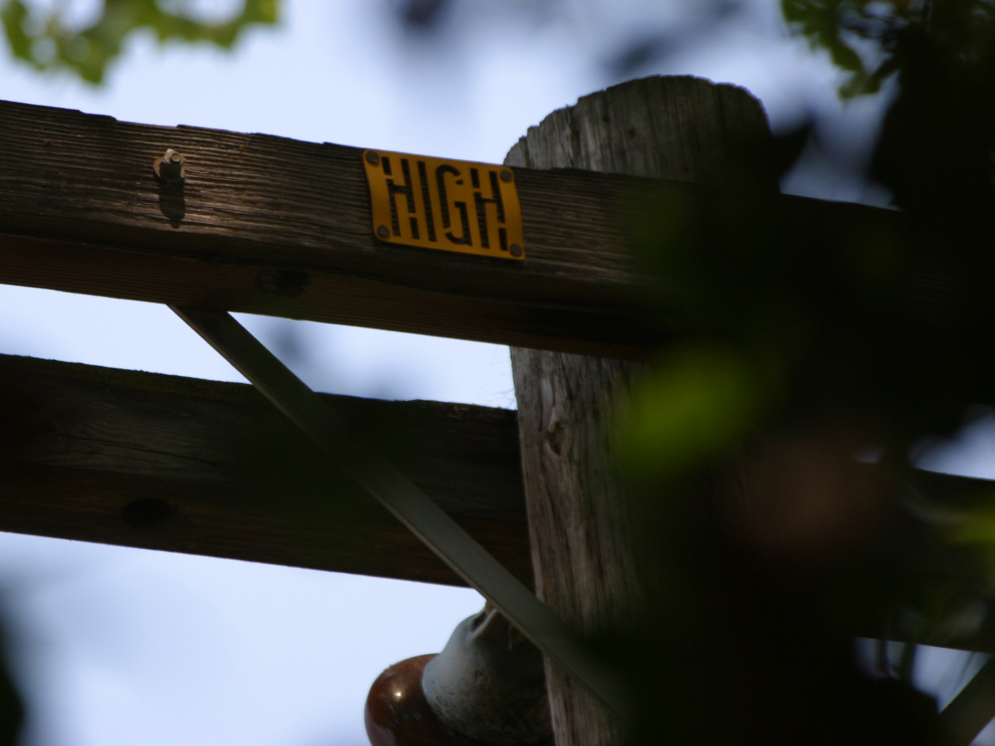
sensor-to-yellow metal sign distance = 1.82 metres
sensor-to-metal brace rod @ x=402, y=502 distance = 1.56 metres
the metal brace rod @ x=402, y=502 - width = 0.03 metres
true length of the yellow metal sign = 0.16 metres
the yellow metal sign @ x=444, y=204–the metal brace rod @ x=402, y=502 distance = 0.38 metres
